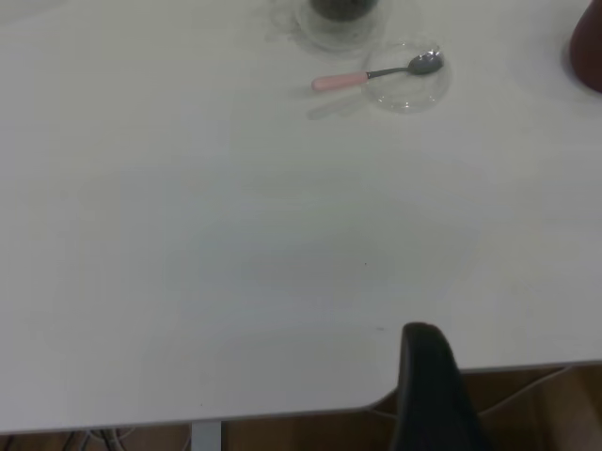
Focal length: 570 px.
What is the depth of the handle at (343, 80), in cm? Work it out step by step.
Physical size ~ 5.7 cm
Edge pixels: (311, 85), (367, 77)
Size in the image = sqrt((367 - 311)**2 + (85 - 77)**2) = 57 px
Depth = focal length * physical size / size in the image = 570 * 5.7 / 57 = 57.0 cm
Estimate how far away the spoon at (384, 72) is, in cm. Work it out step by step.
Physical size ~ 13.4 cm
Edge pixels: (314, 90), (442, 59)
Size in the image = sqrt((442 - 314)**2 + (90 - 59)**2) = 132 px
Depth = focal length * physical size / size in the image = 570 * 13.4 / 132 = 57.9 cm
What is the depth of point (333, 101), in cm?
57.5
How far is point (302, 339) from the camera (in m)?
0.476
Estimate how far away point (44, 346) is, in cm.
48.2
